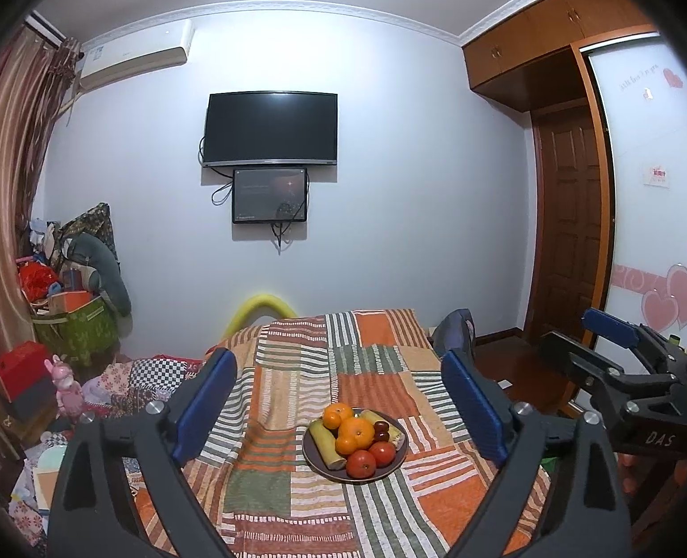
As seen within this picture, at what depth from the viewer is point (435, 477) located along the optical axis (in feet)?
1.135

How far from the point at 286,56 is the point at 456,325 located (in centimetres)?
198.9

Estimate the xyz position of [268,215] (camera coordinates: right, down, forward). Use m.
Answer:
(-0.386, -0.325, 1.347)

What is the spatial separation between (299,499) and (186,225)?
56.06 inches

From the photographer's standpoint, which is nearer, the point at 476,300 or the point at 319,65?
the point at 319,65

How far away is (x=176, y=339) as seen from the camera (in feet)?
4.657

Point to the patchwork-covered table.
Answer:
[295,513]

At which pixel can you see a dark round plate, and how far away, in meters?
(313, 462), 0.389 meters

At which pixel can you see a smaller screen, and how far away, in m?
(269,195), 1.325 m

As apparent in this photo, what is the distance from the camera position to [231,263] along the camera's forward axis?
1427 mm

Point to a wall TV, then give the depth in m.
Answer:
(271, 129), 1.260 m

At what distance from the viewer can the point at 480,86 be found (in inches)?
57.66

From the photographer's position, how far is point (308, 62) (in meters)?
1.268

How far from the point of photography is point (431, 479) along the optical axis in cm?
34.2

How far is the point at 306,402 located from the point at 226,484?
0.275 m

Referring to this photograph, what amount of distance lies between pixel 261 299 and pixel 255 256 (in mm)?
242

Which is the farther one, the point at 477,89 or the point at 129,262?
the point at 477,89

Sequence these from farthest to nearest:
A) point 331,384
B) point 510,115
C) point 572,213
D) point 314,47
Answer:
point 510,115, point 572,213, point 314,47, point 331,384

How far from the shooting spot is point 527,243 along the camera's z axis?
6.458 feet

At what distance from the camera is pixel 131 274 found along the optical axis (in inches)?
49.87

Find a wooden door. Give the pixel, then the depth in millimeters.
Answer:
(571,220), 1493 millimeters

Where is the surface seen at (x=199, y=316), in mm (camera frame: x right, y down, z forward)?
(-841, 223, 1433)
